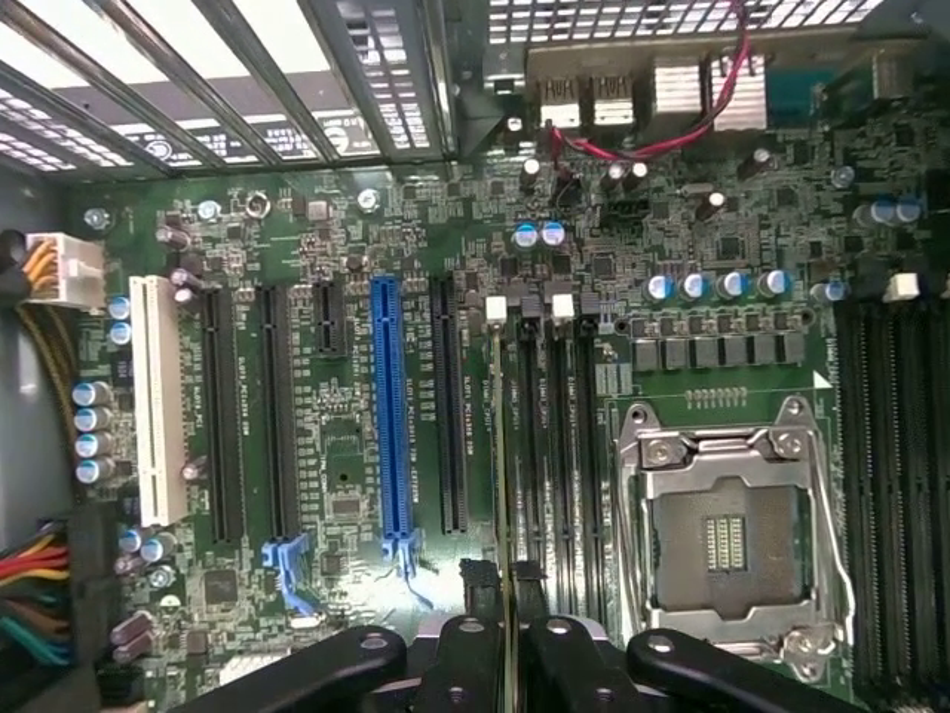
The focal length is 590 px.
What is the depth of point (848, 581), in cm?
20.2
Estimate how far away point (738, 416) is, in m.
0.21
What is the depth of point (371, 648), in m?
0.09
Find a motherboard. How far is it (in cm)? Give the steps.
Position in the image: (391, 379)
Edge pixels: (108, 432), (838, 404)
Apparent span = sqrt((838 - 108)^2 + (432 - 404)^2) = 731 px
Physical span: about 26.4 cm
Depth = focal length * physical span / apparent span = 590 * 26.4 / 731 = 21.3 cm
